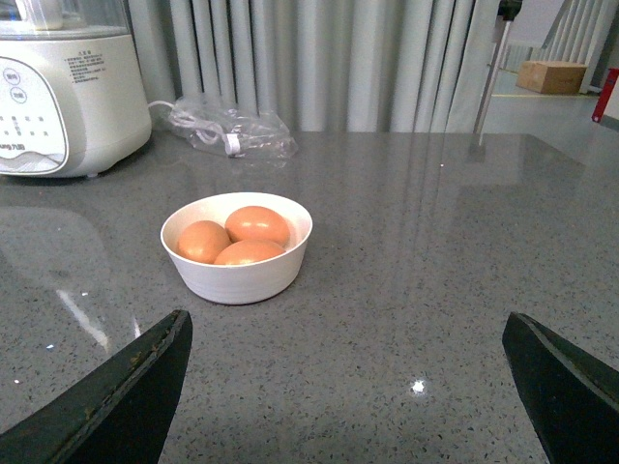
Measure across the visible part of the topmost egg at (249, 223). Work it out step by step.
True span ~ 5.4 cm
Edges: (226, 221), (287, 227)
Span in the image = sqrt((287 - 226)**2 + (227 - 221)**2) = 61 px
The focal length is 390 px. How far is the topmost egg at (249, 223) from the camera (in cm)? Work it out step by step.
Distance = focal length * true span / span in the image = 390 * 5.4 / 61 = 34.5 cm
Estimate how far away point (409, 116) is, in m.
0.718
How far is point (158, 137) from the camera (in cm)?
66.9
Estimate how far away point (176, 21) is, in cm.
62.6
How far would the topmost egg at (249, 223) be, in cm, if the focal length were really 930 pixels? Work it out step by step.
Distance = focal length * true span / span in the image = 930 * 5.4 / 61 = 82.3 cm
